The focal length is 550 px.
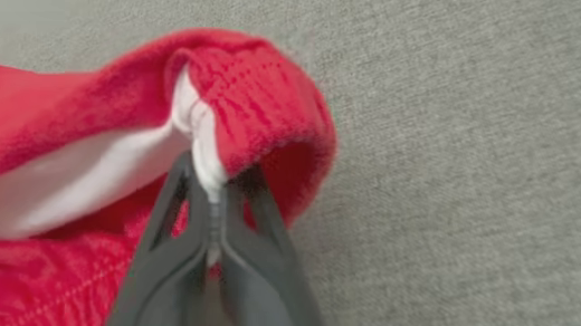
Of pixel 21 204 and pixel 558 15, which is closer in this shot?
pixel 21 204

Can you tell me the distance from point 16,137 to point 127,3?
0.611 feet

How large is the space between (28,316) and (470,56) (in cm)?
12.2

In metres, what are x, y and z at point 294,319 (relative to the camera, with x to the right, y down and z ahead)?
(0.000, 0.017, 0.067)

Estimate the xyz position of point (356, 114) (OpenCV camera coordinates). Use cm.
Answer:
(1.8, -1.4, 15.5)

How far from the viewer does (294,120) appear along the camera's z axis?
88 mm

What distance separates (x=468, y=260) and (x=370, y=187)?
0.028 meters

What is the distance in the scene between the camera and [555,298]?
112 millimetres

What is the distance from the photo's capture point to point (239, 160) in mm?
83

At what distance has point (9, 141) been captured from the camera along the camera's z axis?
0.342 ft

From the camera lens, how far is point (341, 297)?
0.129 metres

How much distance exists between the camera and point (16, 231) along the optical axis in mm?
116

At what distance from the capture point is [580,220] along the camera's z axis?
0.385 ft

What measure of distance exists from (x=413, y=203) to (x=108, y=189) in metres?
0.068

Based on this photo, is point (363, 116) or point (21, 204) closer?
point (21, 204)

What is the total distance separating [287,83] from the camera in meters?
0.091

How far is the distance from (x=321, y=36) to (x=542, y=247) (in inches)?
3.63

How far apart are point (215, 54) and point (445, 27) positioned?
8.8cm

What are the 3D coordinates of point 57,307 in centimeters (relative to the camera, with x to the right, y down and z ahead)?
(-4.5, 2.8, 10.7)

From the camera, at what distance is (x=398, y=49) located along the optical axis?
0.162 metres
